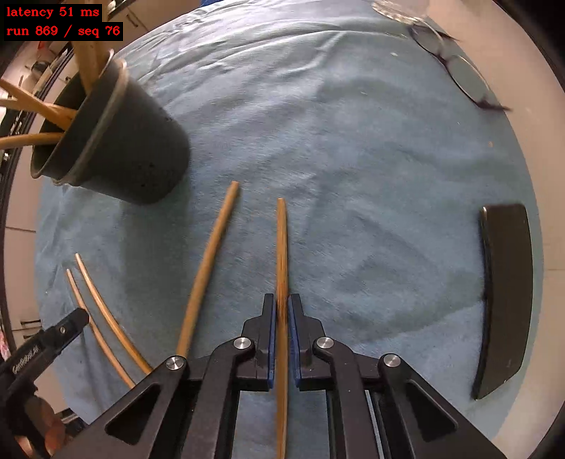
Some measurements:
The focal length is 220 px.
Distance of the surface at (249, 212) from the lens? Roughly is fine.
13 cm
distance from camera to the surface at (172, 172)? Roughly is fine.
13 cm
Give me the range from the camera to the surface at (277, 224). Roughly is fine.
13 cm
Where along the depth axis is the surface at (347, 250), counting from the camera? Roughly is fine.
12 cm
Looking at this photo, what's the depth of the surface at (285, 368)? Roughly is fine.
12 cm
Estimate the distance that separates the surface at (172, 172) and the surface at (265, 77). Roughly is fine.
11 cm
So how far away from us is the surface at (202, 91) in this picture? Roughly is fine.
15 cm
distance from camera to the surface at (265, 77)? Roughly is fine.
14 cm
